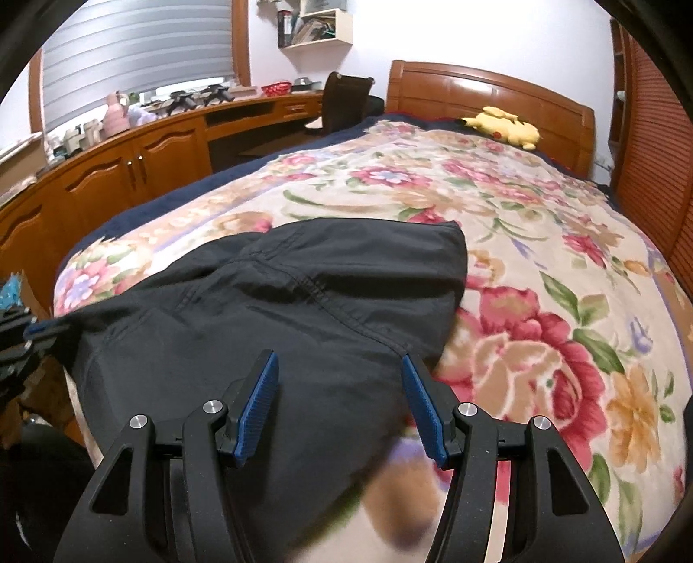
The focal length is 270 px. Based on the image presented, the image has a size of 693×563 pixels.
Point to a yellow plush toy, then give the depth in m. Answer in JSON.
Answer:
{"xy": [504, 126], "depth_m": 1.092}

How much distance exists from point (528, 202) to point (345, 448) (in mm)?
781

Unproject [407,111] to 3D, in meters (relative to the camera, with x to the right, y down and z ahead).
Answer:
(0.468, -1.206, 1.498)

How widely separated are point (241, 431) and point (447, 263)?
8.60 inches

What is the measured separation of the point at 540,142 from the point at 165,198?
1925 millimetres

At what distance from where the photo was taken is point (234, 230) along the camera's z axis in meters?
0.440

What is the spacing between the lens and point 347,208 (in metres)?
0.494

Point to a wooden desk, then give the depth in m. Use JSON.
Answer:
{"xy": [129, 156], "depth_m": 0.746}

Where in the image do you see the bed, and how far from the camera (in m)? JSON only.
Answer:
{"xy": [476, 87], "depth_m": 1.194}

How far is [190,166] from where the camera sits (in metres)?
1.040

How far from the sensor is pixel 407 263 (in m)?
0.216

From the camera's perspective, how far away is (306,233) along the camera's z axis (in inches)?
9.29

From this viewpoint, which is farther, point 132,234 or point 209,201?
point 209,201

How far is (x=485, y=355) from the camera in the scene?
0.242 metres

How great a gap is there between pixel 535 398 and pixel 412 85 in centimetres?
195.2

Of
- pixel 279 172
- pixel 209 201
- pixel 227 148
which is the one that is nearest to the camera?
pixel 209 201

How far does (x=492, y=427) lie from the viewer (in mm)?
61

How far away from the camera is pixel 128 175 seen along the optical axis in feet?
2.557

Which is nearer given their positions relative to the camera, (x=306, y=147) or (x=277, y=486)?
(x=277, y=486)

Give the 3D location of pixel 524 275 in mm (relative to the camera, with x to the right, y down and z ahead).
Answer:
(288, -18, 342)
